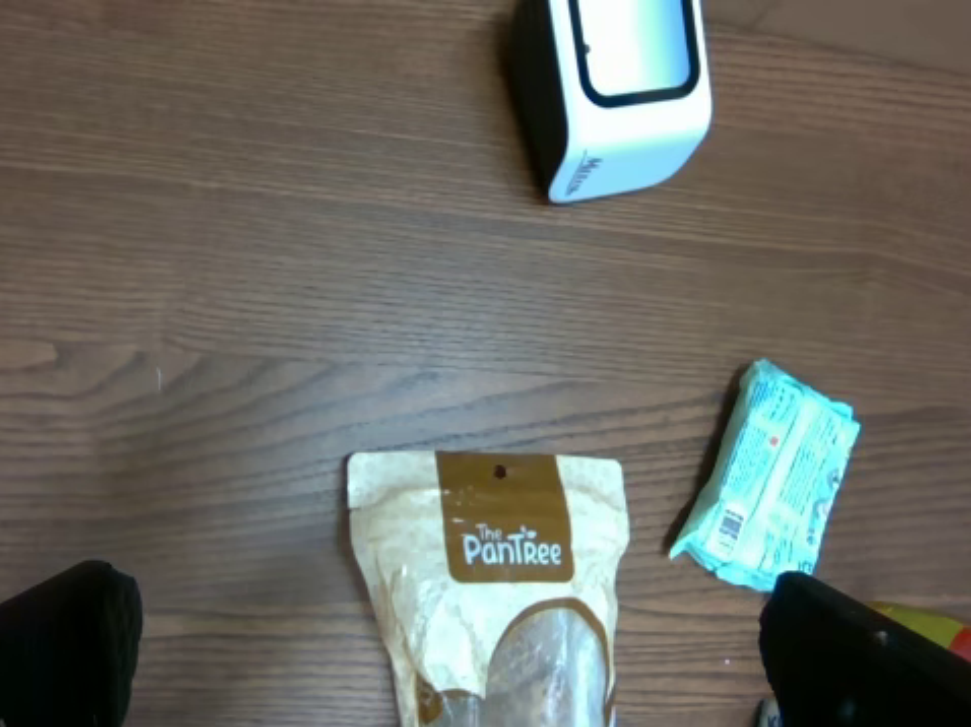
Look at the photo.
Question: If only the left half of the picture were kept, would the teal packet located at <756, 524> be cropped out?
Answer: yes

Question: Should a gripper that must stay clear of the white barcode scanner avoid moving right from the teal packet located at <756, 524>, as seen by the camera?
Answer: no

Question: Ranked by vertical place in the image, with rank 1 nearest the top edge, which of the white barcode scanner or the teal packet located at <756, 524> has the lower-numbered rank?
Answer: the white barcode scanner

